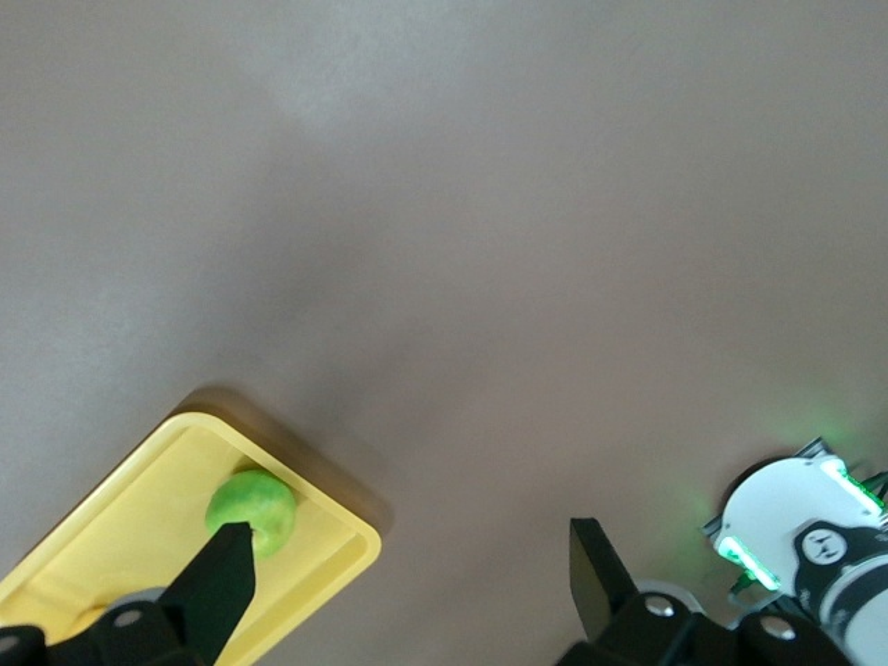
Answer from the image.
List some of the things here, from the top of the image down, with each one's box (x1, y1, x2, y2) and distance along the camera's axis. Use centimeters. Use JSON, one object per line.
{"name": "yellow plastic tray", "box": [0, 412, 380, 666], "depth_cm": 54.8}
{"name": "green apple", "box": [205, 470, 296, 559], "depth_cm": 49.3}

